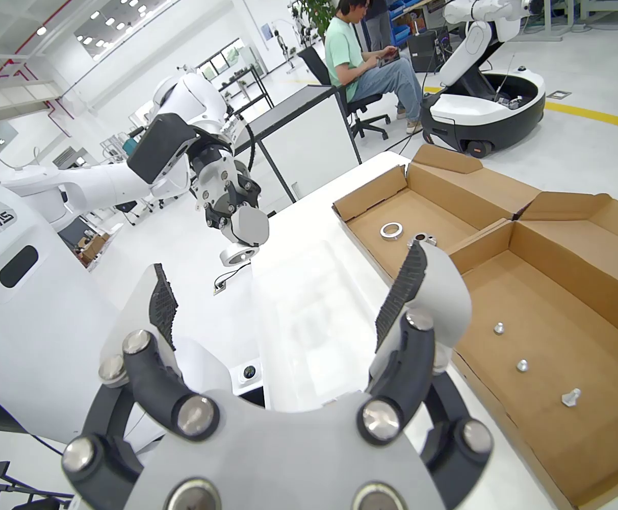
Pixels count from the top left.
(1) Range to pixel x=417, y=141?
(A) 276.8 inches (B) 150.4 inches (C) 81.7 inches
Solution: C
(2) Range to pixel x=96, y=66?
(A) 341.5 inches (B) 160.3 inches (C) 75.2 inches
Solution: B
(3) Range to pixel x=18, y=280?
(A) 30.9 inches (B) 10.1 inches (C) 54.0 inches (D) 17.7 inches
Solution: B
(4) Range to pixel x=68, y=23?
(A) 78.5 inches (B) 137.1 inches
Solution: B
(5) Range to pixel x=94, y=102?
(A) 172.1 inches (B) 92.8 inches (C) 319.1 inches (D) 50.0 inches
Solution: A
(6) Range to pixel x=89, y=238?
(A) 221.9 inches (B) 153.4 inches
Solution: B
